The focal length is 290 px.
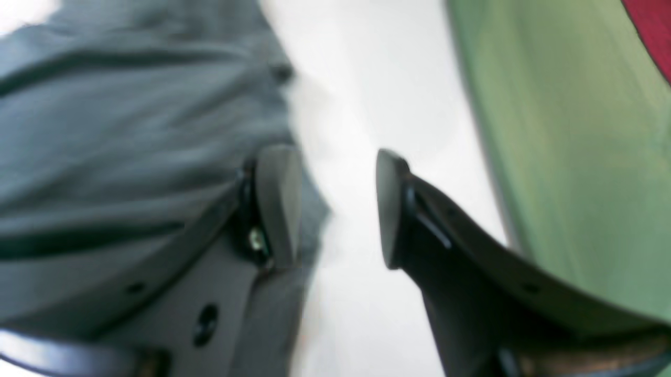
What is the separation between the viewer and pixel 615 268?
18.1 cm

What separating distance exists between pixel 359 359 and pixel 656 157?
0.256 metres

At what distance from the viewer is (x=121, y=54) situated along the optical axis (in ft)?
0.862

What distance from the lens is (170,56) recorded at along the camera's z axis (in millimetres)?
261

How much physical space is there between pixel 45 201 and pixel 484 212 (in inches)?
12.55

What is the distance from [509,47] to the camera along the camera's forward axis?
24.9 centimetres

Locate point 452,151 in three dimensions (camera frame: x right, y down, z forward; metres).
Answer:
(0.088, -0.029, 0.218)

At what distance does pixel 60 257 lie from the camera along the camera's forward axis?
18.0cm

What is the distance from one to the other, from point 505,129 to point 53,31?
42.5 centimetres

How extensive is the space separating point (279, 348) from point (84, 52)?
314mm

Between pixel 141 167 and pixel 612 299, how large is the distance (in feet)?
1.046

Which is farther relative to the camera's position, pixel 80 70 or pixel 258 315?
pixel 80 70

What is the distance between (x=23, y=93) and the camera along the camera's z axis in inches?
9.87

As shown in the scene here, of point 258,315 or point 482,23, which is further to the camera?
point 482,23

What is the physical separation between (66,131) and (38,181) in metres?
0.047

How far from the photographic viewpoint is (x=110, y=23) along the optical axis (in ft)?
0.912

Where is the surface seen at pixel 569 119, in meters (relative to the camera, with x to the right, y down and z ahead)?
(0.180, -0.054, 0.220)

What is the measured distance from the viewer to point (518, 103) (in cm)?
22.7

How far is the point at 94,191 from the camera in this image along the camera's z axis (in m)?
0.206

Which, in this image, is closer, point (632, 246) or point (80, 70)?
point (632, 246)

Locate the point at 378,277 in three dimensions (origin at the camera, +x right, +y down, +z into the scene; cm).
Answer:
(2.8, 5.8, 18.8)
